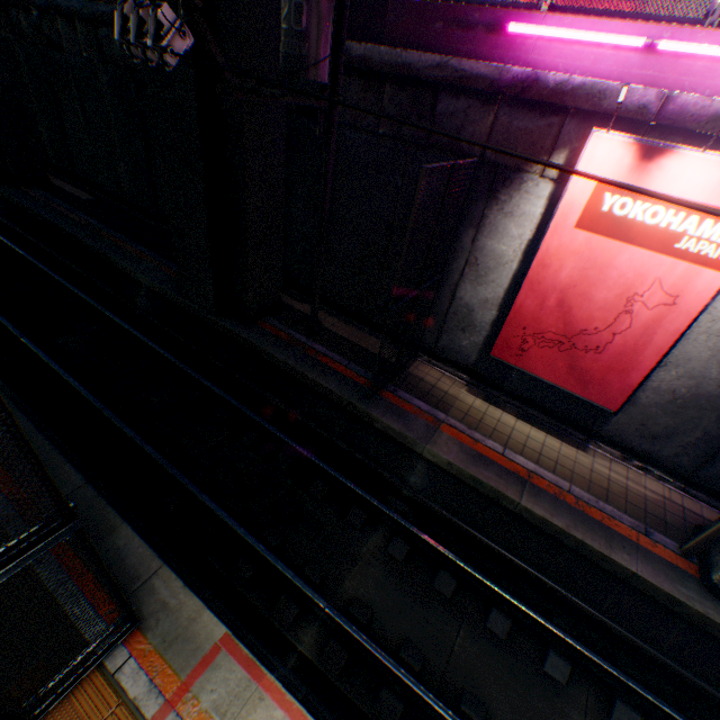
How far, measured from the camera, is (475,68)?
250 inches

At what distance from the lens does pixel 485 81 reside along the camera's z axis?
6352mm

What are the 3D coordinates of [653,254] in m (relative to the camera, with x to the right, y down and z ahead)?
(4.68, -1.68, 5.75)

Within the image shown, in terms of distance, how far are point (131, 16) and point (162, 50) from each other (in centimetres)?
59

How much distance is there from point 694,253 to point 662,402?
3.15m

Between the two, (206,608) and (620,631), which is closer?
(206,608)

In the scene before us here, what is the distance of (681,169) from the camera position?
203 inches

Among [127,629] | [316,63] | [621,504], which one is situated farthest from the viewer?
[621,504]

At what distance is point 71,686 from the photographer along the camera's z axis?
3912 millimetres

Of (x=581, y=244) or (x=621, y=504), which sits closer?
(x=581, y=244)

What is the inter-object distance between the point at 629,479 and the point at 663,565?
5.88ft

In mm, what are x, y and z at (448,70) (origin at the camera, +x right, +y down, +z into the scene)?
(1615, -5296, 6582)

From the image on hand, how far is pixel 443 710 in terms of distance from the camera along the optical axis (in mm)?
4961

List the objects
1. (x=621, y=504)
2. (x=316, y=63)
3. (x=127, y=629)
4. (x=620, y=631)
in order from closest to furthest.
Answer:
1. (x=127, y=629)
2. (x=316, y=63)
3. (x=620, y=631)
4. (x=621, y=504)

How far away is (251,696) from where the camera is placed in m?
4.15

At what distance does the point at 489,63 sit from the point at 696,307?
557 centimetres

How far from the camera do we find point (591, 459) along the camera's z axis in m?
7.93

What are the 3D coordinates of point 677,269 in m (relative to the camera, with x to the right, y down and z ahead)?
(5.00, -1.42, 5.66)

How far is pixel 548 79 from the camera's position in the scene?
5879 mm

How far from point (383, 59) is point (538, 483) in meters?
8.96

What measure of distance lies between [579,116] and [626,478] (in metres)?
7.07

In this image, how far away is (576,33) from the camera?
5.70m
